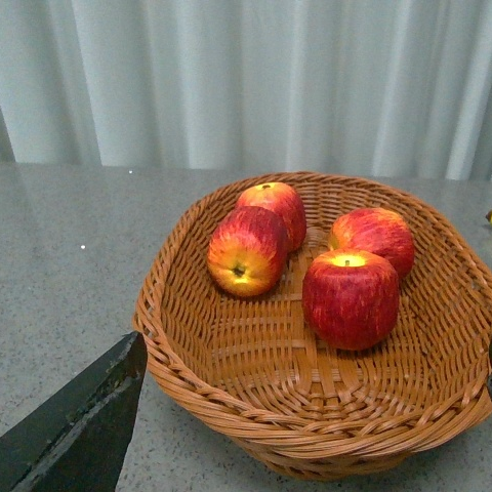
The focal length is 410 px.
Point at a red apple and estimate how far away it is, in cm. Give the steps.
Location: (278, 197)
Opposite edges: (253, 186), (306, 233)
Size in pixels = √((306 − 253)² + (233 − 186)²) = 71 px
Actual size ≈ 6.7 cm
Distance = focal length × actual size / size in pixels = 410 × 6.7 / 71 = 38.7 cm
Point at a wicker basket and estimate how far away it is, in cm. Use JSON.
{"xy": [319, 412], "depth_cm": 24.4}
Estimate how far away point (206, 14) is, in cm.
57.6
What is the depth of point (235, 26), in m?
0.597
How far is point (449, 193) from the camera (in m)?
0.609
